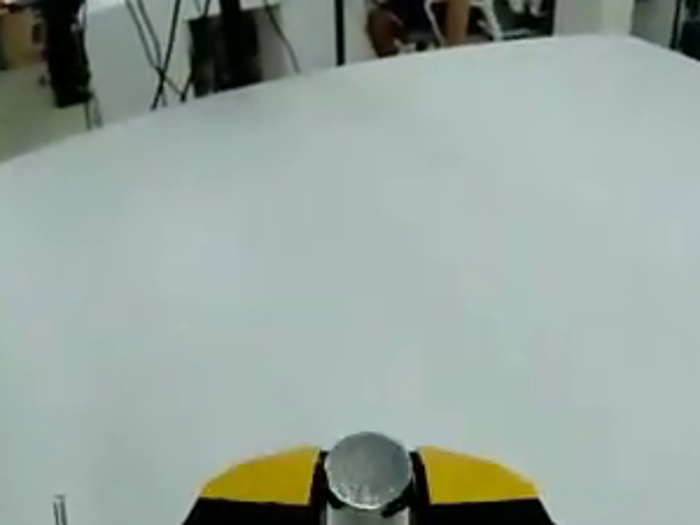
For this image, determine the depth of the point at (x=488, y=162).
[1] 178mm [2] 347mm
2
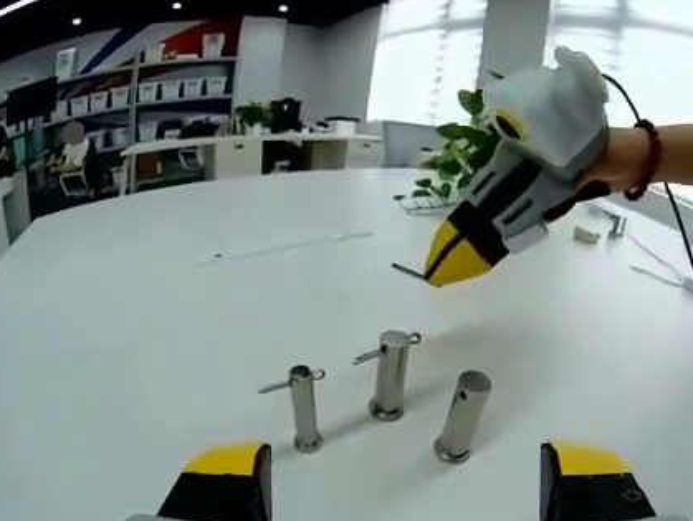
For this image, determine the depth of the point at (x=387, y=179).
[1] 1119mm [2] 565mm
1
